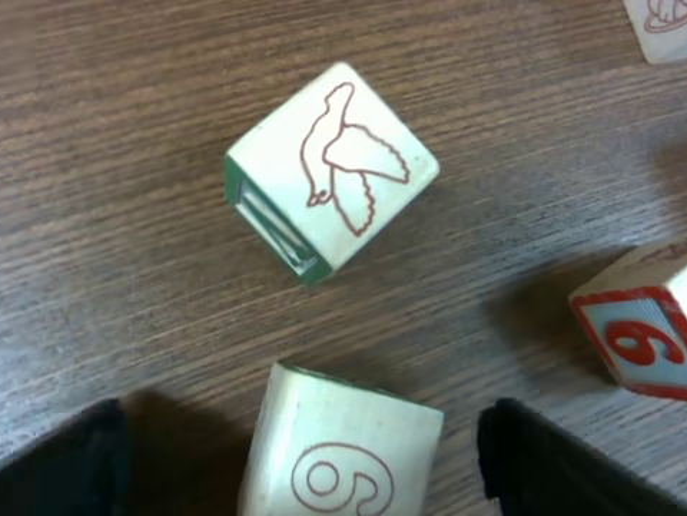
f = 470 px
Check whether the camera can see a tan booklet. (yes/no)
No
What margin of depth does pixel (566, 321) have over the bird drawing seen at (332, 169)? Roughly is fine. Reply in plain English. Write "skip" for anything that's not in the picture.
Pixel (566, 321) is 4 cm farther back.
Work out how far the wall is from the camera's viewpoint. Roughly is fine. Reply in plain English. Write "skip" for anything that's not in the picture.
skip
